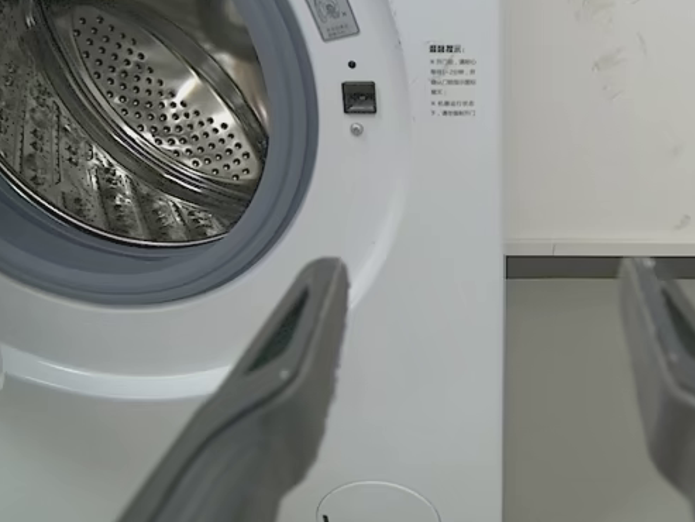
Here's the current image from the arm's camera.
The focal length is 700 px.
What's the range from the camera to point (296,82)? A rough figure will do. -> 48 centimetres.
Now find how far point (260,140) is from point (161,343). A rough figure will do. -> 37 centimetres.
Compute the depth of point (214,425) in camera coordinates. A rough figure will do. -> 9 centimetres.
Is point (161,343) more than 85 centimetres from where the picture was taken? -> No.
